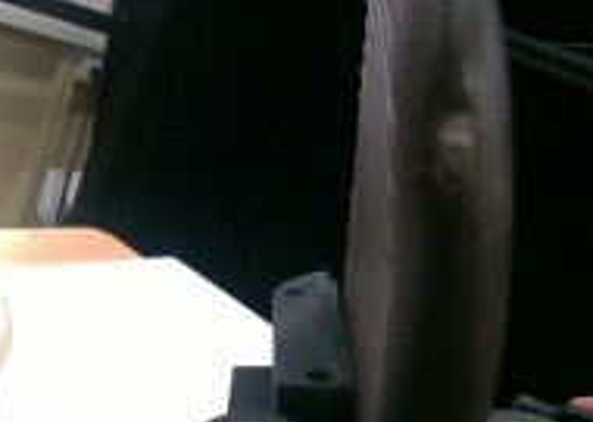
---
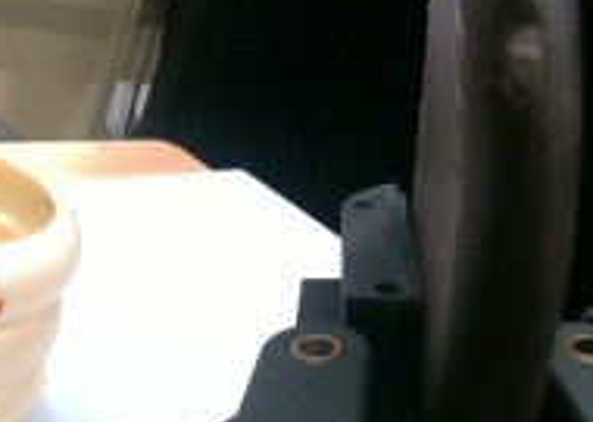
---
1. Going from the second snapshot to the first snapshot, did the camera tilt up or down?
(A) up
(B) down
(A) up
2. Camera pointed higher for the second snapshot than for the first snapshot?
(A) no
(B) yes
(A) no
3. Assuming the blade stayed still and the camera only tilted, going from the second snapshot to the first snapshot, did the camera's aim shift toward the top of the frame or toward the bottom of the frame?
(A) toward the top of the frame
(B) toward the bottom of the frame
(A) toward the top of the frame
